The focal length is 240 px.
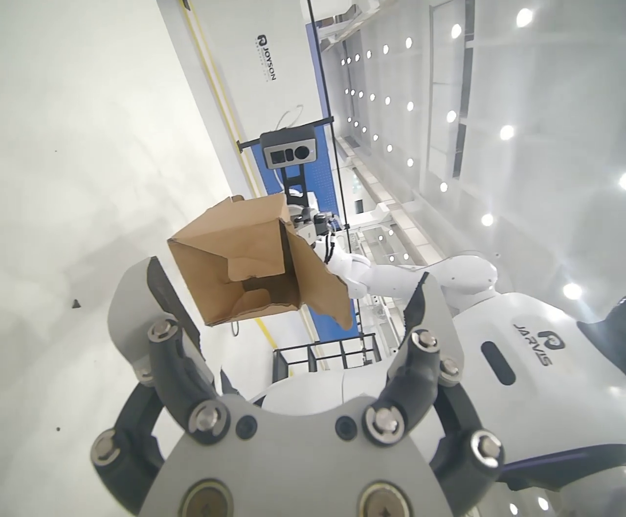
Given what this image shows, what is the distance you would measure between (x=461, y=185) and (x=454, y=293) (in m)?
5.388

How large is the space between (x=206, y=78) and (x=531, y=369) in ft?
10.431

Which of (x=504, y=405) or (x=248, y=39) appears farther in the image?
(x=248, y=39)

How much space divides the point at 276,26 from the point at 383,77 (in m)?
5.150

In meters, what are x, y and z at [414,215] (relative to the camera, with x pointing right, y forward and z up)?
(3.053, 6.126, 1.246)

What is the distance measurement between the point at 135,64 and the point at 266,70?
265.5 cm

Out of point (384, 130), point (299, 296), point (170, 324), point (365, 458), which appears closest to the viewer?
point (365, 458)

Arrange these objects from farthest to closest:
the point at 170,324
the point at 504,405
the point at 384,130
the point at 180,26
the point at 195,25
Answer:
1. the point at 384,130
2. the point at 195,25
3. the point at 180,26
4. the point at 504,405
5. the point at 170,324

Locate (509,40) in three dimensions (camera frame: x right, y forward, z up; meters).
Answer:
(3.089, 2.995, 3.255)

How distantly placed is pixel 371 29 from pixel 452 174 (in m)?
4.370

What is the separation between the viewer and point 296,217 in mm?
279

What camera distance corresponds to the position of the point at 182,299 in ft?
1.134

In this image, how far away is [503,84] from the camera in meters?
3.325

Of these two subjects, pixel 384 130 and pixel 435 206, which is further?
pixel 384 130

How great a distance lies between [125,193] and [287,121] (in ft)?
9.292

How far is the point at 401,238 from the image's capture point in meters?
6.201

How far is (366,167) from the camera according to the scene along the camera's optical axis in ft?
23.334

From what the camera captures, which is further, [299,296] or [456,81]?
[456,81]

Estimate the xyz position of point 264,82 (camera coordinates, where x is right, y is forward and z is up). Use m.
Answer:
(-0.364, 2.421, 1.919)

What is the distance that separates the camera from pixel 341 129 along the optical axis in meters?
7.323

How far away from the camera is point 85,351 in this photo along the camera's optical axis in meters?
0.191

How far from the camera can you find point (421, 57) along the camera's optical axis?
4.543m

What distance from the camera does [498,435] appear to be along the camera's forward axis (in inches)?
11.59
